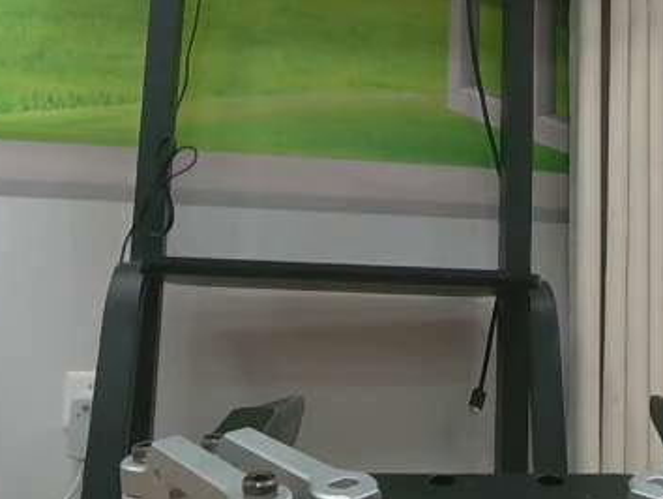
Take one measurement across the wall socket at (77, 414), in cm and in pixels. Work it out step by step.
Real span: about 12.2 cm
Edge pixels: (74, 458), (80, 372)
Span in pixels = sqrt((80 - 74)^2 + (458 - 372)^2) = 86 px
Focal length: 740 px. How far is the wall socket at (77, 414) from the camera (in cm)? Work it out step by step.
Depth = focal length * real span / span in pixels = 740 * 12.2 / 86 = 105.0 cm
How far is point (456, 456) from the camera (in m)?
1.158
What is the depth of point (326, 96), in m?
1.177
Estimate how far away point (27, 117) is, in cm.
109.8
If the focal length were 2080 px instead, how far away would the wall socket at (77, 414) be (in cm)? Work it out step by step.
Depth = focal length * real span / span in pixels = 2080 * 12.2 / 86 = 295.1 cm
